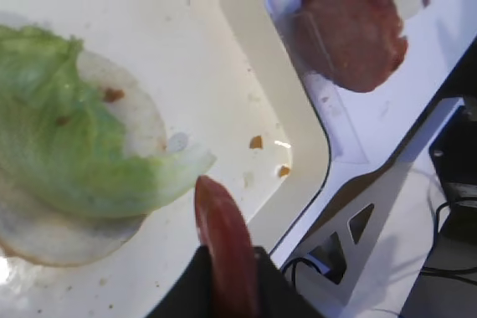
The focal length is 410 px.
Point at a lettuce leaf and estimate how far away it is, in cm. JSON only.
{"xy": [44, 123], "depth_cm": 15.6}
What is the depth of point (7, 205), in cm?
16.4
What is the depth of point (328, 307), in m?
0.493
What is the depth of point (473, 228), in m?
0.507
